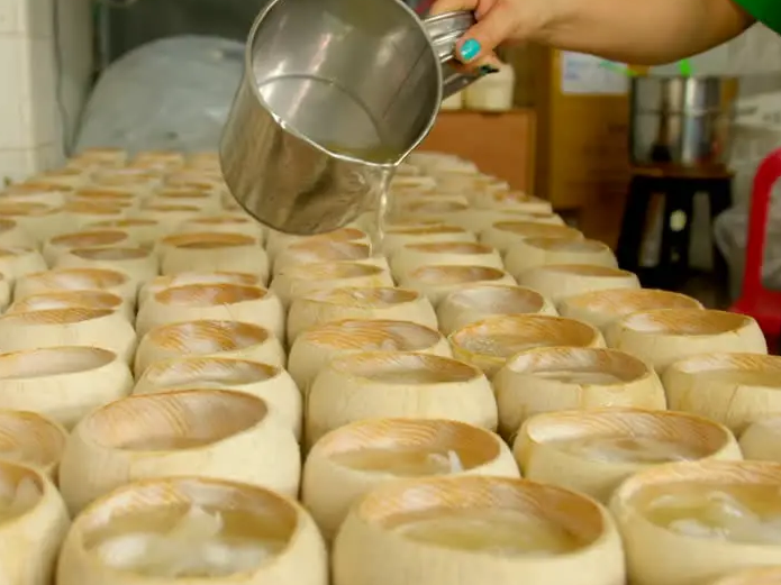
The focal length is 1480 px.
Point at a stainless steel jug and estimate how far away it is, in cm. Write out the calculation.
Location: (333, 100)
Edges: (253, 216), (405, 6)
Size in pixels = sqrt((405 - 253)^2 + (216 - 6)^2) = 259 px
Real size ≈ 14.0 cm
Depth = focal length * real size / size in pixels = 1480 * 14.0 / 259 = 80.0 cm
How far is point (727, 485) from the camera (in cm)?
62.7
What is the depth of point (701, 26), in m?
0.87
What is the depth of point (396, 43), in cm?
79.5
